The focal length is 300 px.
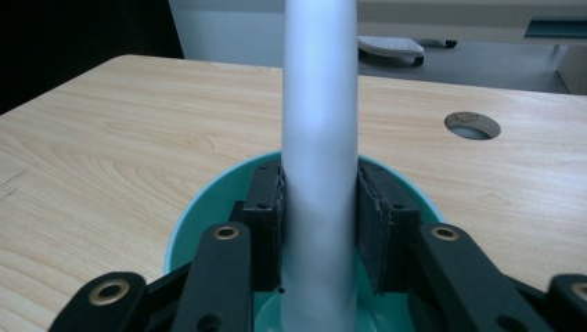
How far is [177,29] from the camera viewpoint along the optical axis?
4.592 ft

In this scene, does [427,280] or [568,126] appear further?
[568,126]

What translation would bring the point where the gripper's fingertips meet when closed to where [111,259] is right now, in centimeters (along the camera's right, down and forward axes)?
(-13.6, 5.9, 9.8)

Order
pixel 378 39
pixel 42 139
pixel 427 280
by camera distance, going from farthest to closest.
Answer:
pixel 378 39 → pixel 42 139 → pixel 427 280

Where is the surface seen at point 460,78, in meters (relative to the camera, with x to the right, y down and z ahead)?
(0.875, -0.458, 1.564)

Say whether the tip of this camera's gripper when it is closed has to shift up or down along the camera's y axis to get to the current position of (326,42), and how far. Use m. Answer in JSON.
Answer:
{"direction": "up", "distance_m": 0.042}

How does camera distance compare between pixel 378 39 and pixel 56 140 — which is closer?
pixel 56 140

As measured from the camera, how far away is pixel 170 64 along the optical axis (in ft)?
1.541

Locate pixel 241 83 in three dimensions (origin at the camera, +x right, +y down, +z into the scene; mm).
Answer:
(-68, -109, 398)

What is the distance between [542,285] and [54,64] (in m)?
1.178

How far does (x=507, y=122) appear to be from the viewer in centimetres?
29.2

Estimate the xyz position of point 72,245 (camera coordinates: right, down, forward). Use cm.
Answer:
(-16.3, 5.9, 22.2)

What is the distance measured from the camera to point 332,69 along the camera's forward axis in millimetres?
87

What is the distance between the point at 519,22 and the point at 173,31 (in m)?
1.368

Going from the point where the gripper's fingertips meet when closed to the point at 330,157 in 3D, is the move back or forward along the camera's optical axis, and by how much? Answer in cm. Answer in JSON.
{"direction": "back", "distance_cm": 2.4}

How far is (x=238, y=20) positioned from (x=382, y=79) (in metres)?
1.122

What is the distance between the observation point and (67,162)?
0.299 meters

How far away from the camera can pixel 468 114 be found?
311 millimetres

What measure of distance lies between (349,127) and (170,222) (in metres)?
0.188

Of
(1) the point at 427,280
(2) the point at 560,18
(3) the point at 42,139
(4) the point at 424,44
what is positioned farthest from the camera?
(4) the point at 424,44

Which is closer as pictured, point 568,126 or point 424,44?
point 568,126

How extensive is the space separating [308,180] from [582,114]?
350mm

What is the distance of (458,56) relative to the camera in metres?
1.758

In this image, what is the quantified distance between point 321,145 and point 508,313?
0.056m

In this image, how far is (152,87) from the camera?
41.3cm

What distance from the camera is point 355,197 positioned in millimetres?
93

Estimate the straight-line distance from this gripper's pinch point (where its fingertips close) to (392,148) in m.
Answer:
0.184
